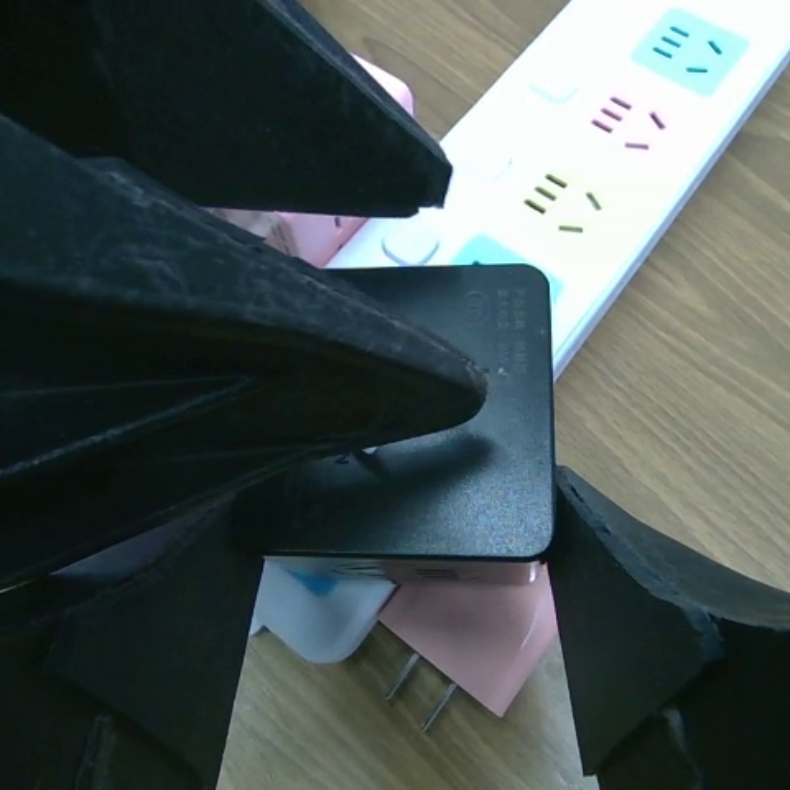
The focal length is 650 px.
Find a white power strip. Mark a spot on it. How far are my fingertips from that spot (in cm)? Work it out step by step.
Where the fingertips would meet: at (405, 483), depth ≈ 14.9 cm
White power strip: at (598, 132), depth ≈ 22.2 cm
Ahead = object depth − fingertip depth = 22.2 − 14.9 = 7.3 cm
Right of the fingertips ≈ 6.4 cm
Down from the fingertips ≈ -11.1 cm
Total distance = √(ahead² + right² + down²) = √(7.3² + 6.4² + (-11.1)²) = 14.7 cm
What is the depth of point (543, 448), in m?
0.12
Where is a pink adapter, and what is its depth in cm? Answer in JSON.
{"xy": [313, 237], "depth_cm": 19.5}
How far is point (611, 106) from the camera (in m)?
0.23
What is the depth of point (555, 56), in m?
0.23
